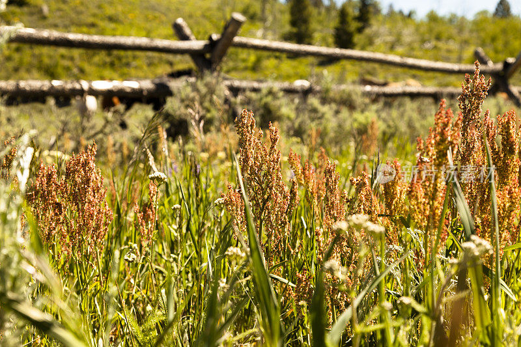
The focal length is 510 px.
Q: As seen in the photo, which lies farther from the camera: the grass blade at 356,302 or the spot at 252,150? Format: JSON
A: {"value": "spot at 252,150"}
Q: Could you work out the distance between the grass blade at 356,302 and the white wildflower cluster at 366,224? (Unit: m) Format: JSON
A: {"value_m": 0.122}
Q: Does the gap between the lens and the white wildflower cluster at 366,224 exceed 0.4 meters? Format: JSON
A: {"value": true}
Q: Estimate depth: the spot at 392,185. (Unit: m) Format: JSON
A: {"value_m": 1.094}
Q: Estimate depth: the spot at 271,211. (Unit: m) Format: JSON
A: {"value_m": 1.080}
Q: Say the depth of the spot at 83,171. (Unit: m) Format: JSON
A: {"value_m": 1.118}
